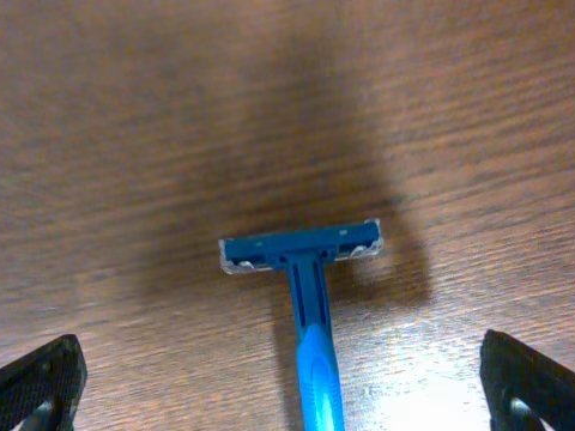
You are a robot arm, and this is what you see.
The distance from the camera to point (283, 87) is 4.3 inches.
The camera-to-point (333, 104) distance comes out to 4.3 inches.
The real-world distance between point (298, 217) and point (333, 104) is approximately 1.3 inches.
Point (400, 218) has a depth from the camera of 4.5 inches.
